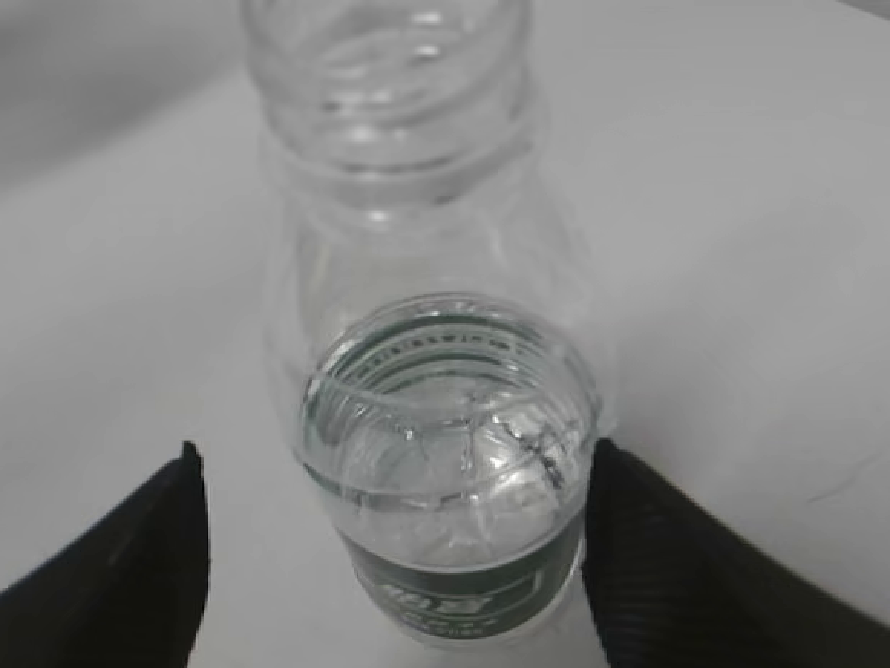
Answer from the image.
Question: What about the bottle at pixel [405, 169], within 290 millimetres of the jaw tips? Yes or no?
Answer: yes

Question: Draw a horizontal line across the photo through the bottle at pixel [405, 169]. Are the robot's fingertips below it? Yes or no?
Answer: yes

